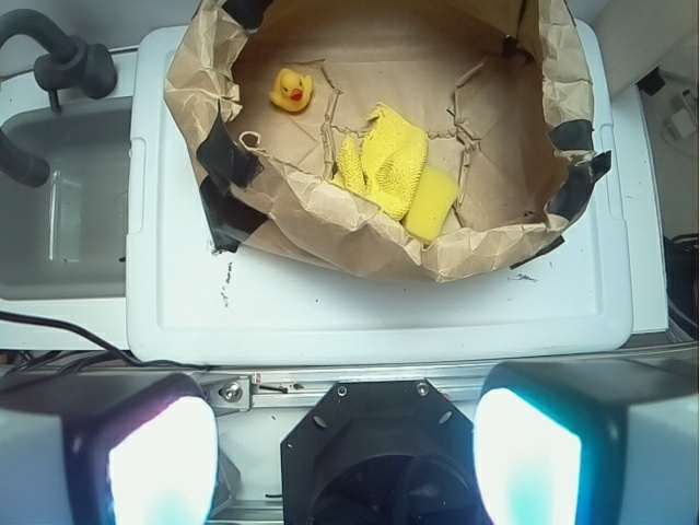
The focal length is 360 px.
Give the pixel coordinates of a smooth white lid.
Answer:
[373, 317]

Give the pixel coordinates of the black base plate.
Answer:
[377, 448]

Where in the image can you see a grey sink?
(65,209)

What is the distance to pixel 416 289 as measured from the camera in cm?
30.9
